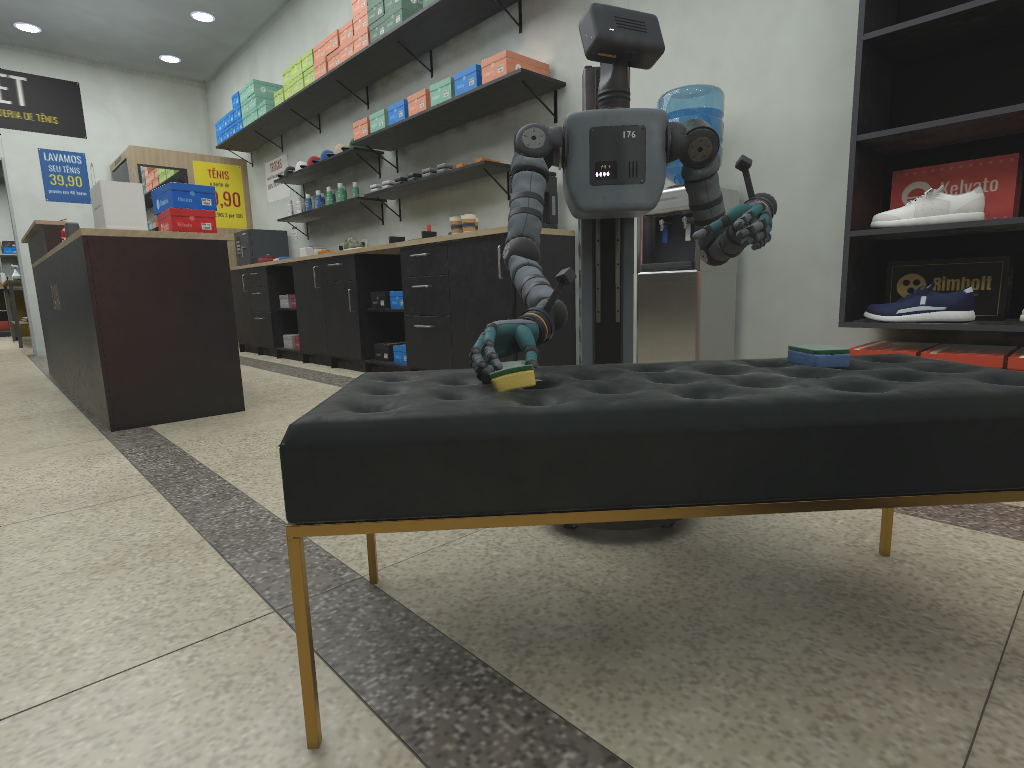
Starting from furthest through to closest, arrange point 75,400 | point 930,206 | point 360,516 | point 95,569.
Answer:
point 75,400, point 930,206, point 95,569, point 360,516

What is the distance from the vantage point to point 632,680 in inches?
33.72

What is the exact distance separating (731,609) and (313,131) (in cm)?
551.3

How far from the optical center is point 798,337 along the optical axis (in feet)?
7.780

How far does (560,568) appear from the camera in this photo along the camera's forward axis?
1.205 meters

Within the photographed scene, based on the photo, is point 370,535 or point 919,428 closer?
point 919,428

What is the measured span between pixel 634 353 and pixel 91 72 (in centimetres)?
726.8

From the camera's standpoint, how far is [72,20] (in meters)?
5.510

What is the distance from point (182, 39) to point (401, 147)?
11.981 ft

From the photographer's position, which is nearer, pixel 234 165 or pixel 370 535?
pixel 370 535

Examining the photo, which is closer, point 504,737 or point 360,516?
point 360,516

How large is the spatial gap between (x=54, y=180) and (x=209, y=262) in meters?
5.325

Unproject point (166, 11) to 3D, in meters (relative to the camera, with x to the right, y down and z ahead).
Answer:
(-3.275, -3.531, 5.391)

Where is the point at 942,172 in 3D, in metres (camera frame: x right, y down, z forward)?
(1.388, -0.682, 1.834)

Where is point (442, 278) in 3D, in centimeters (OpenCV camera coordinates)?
(-40.5, -61.5, 331.3)

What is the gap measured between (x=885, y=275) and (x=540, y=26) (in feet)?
7.396

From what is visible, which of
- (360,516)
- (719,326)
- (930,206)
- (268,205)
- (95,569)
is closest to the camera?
(360,516)

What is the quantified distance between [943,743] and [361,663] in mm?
814

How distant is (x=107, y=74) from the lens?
21.512 feet

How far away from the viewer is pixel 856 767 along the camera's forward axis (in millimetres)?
692

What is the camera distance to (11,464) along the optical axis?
6.919 ft

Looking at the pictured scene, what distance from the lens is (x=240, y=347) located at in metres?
6.171

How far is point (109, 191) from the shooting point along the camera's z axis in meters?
2.529
